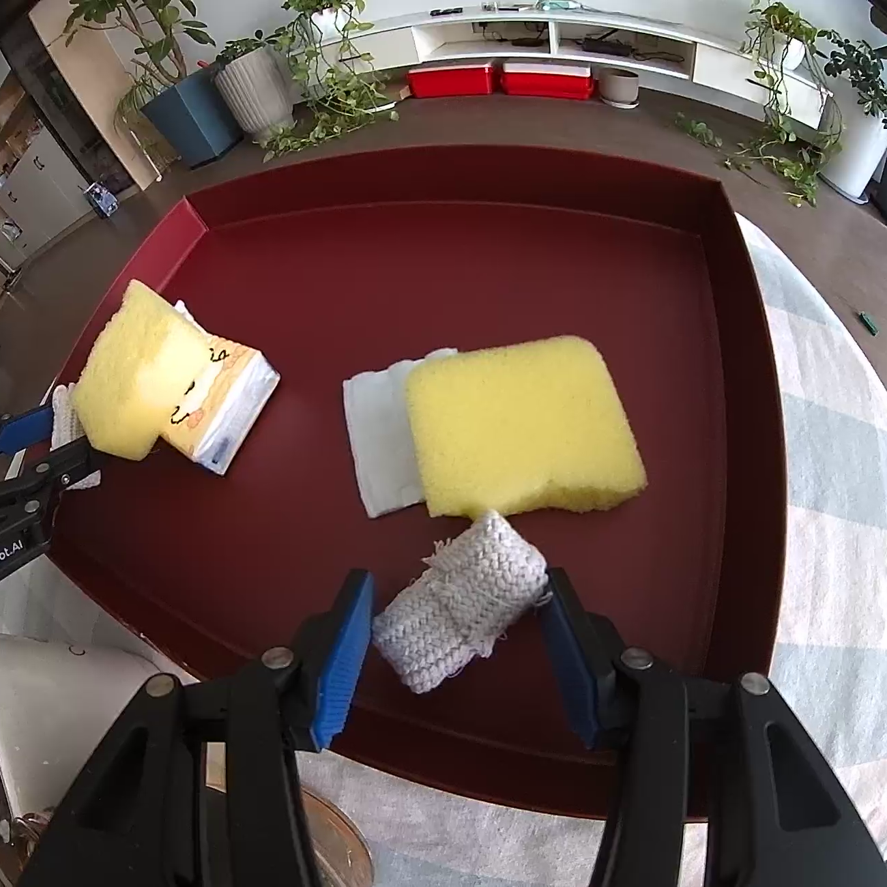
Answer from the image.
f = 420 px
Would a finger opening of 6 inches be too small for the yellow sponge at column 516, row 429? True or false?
false

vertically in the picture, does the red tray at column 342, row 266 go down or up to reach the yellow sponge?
down

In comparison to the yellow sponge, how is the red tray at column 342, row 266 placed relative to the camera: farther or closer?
farther

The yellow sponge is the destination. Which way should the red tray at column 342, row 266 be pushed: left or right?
right

